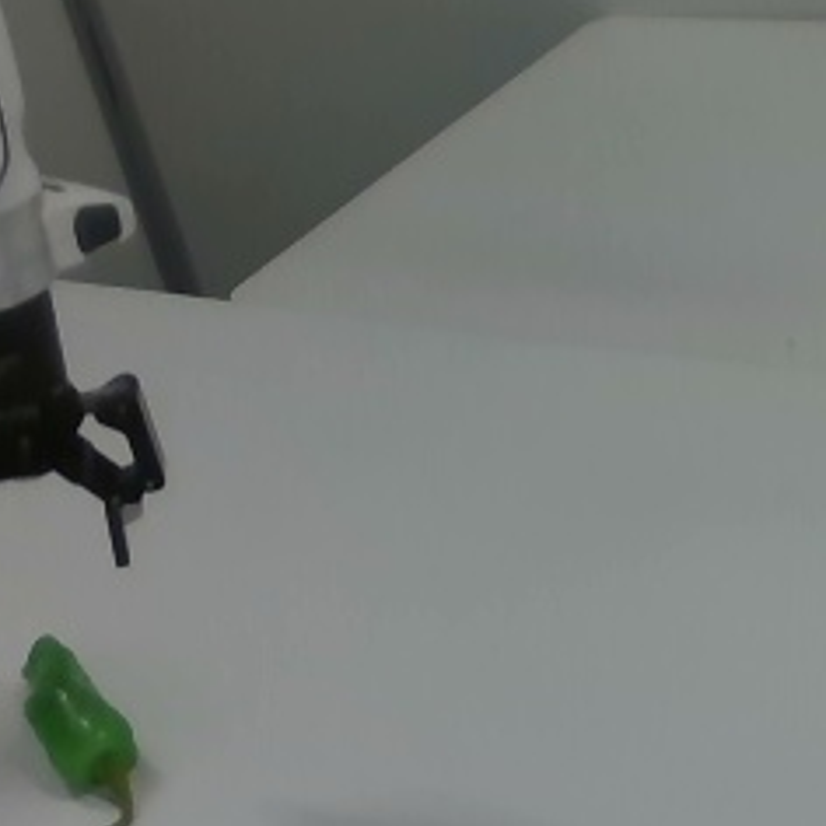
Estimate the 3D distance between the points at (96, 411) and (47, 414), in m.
0.025
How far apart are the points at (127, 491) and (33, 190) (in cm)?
17.5
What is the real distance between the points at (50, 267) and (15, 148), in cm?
6.5
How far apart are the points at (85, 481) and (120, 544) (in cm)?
4.4
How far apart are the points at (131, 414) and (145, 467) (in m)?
0.032
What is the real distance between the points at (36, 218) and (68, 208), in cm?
2.6
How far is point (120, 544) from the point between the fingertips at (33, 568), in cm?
5.2
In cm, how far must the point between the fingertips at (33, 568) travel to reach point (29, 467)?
6.9
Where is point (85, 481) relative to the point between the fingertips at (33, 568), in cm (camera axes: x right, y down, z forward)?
3.9, -4.7, -3.4
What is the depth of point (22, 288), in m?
1.041
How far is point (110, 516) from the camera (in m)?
1.133
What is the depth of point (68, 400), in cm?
109.8
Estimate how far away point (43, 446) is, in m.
1.096
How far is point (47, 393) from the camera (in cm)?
109.3
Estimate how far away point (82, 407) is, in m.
1.106
